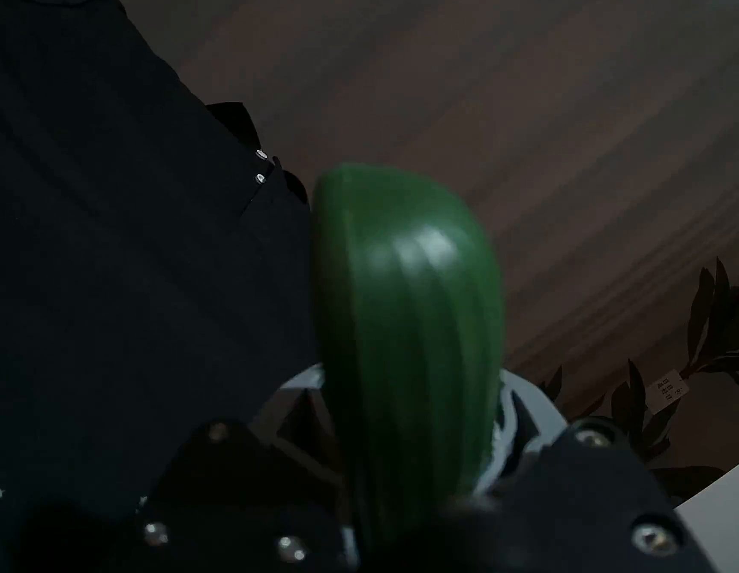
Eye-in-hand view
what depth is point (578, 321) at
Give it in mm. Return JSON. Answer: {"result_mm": 1265}
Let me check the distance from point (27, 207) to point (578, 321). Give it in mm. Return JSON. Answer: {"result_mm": 1376}
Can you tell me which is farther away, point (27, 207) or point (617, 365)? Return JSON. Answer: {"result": "point (617, 365)"}
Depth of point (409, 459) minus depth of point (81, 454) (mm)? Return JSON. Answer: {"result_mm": -50}
